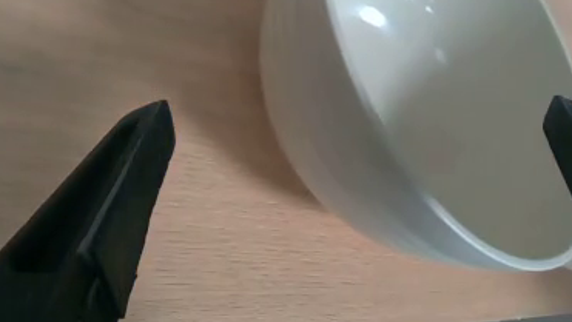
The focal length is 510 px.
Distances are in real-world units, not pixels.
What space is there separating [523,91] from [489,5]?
38 millimetres

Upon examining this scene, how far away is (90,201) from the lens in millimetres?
90

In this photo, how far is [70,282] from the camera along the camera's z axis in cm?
7.7

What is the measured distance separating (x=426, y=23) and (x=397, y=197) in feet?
0.362

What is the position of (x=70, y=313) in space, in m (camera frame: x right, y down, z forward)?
(-0.031, 0.022, 0.077)

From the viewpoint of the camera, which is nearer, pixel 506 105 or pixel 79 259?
pixel 79 259

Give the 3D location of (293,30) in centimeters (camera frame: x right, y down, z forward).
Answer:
(0.2, -3.4, 12.9)

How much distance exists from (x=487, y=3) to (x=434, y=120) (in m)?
0.053

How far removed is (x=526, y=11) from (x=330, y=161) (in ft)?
0.398

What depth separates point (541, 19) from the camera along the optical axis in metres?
0.193

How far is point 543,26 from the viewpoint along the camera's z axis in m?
0.193

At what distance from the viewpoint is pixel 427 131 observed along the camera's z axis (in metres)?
0.209

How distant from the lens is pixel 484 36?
20.3 centimetres

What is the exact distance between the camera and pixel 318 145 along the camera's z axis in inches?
5.34

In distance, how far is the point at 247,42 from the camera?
17.5cm

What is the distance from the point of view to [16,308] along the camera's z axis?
0.238ft

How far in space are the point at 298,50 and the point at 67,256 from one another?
0.075 metres

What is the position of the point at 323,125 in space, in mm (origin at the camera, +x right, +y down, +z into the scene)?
(10, -9, 130)

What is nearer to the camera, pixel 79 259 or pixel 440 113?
pixel 79 259

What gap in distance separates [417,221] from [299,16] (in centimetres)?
6.0
